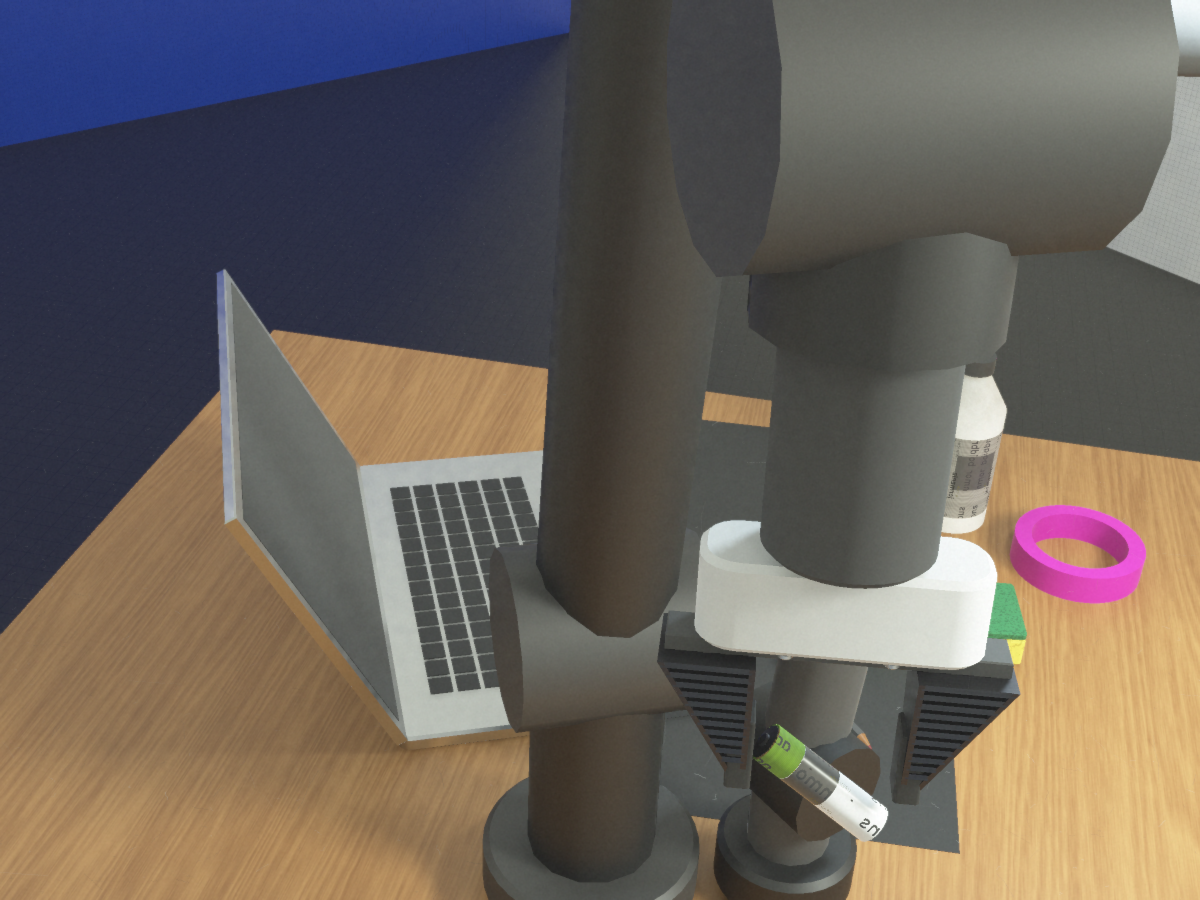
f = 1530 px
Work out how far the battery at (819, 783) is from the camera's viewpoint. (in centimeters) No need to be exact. 52
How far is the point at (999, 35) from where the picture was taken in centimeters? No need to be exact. 38
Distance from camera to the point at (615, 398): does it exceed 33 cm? Yes.
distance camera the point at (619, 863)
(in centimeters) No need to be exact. 89
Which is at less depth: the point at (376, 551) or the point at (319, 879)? point at (319, 879)
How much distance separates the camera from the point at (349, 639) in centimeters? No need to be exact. 100
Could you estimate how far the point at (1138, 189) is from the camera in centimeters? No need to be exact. 41
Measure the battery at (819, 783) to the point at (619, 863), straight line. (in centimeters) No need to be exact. 40
